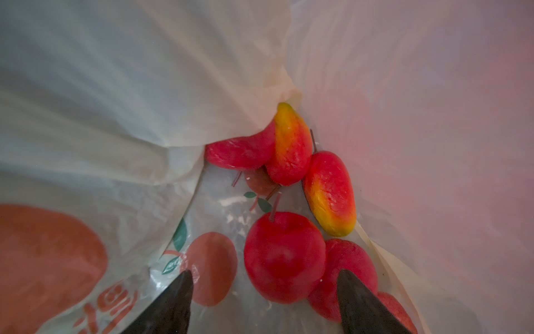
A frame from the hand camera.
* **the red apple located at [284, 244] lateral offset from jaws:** 13 millimeters to the right
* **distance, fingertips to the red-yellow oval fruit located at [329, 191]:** 110 millimeters
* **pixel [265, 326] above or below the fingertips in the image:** below
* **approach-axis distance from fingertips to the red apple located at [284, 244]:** 34 millimeters
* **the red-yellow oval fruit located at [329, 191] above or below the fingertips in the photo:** above
